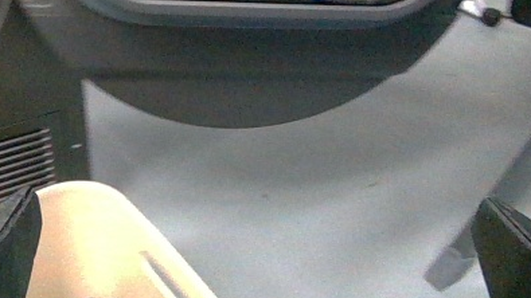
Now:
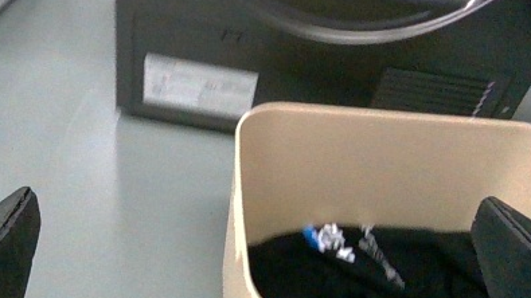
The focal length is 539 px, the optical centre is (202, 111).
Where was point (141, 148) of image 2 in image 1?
hidden
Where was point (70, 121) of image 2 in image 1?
hidden
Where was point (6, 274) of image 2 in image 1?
on the gripper
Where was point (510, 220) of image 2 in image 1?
on the gripper
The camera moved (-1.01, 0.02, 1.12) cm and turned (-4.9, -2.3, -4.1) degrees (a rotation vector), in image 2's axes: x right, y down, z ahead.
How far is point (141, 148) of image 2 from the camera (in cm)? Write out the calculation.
In image 1: hidden, so can't triangulate
Estimated depth: about 84.4 cm
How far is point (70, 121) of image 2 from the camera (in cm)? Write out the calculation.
In image 1: hidden, so can't triangulate
Estimated depth: about 87.9 cm
